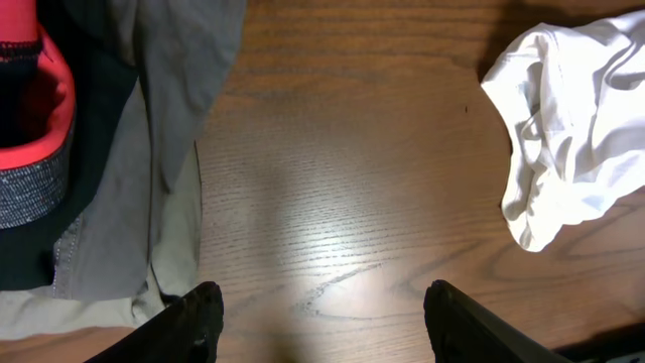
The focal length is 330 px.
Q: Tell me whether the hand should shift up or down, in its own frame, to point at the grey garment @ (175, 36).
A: Up
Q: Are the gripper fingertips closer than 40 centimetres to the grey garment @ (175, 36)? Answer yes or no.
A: Yes
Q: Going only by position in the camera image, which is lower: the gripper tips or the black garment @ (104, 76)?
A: The gripper tips
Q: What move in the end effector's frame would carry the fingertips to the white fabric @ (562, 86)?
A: Right 21.1 centimetres, up 2.2 centimetres and forward 22.6 centimetres
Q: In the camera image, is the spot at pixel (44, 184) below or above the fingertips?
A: Above
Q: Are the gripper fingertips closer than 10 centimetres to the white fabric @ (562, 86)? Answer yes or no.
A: No
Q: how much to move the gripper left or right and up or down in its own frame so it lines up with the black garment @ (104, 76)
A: Left 11.4 centimetres and up 4.8 centimetres
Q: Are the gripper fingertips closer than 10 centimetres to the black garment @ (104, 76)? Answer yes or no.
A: No
